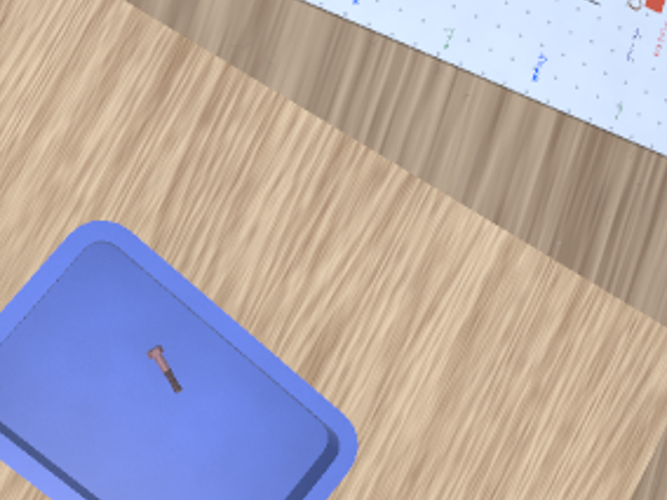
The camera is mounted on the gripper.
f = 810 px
What's the distance to the spot at pixel (x=85, y=322) from the camera position?
257 mm
Where along the depth axis is the bolt at (x=165, y=367), counting from the camera?
261 mm
Is the tray at (x=142, y=440) more than 500 mm from where the picture was taken? Answer yes or no.
no
